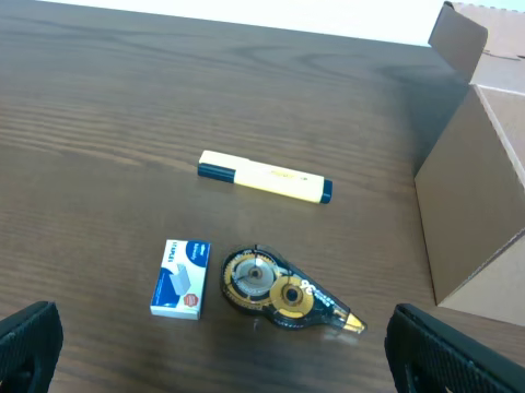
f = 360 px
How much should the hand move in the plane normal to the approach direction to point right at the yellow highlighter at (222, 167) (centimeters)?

Move the gripper 0.2 centimeters to the right and 4.0 centimeters down.

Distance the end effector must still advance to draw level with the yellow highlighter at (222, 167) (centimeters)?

21.8 centimeters or so.

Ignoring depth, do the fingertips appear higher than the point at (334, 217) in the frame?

No.

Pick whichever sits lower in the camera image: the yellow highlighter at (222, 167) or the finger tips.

The finger tips are lower in the camera image.

